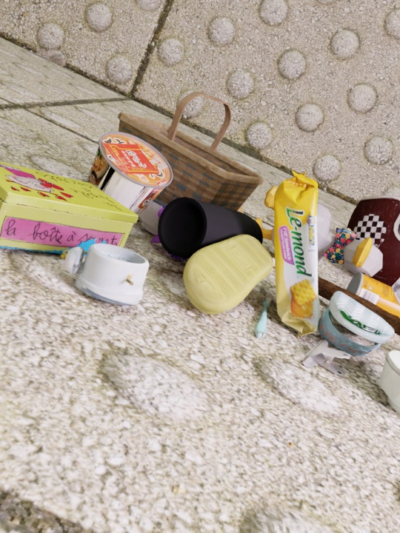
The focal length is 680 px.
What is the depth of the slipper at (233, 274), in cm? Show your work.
Edge pixels: (194, 307), (260, 241)
Physical span across the line of sight ≈ 13.1 cm
Span in pixels = √((260 − 194)² + (307 − 241)²) = 93 px
Distance from the camera = focal length × physical span / span in pixels = 680 × 13.1 / 93 = 95.8 cm
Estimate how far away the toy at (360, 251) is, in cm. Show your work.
Edge pixels: (257, 218), (381, 269)
Physical span across the line of sight ≈ 27.0 cm
Span in pixels = √((381 − 257)² + (269 − 218)²) = 134 px
Distance from the camera = focal length × physical span / span in pixels = 680 × 27.0 / 134 = 137.0 cm
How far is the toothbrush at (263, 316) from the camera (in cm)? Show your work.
Edge pixels: (266, 296), (259, 338)
Physical span across the line of sight ≈ 6.3 cm
Span in pixels = √((266 − 259)² + (338 − 296)²) = 43 px
Distance from the camera = focal length × physical span / span in pixels = 680 × 6.3 / 43 = 99.6 cm
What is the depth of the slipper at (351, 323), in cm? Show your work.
Edge pixels: (331, 296), (393, 335)
Physical span across the line of sight ≈ 11.3 cm
Span in pixels = √((393 − 331)² + (335 − 296)²) = 73 px
Distance from the camera = focal length × physical span / span in pixels = 680 × 11.3 / 73 = 105.3 cm
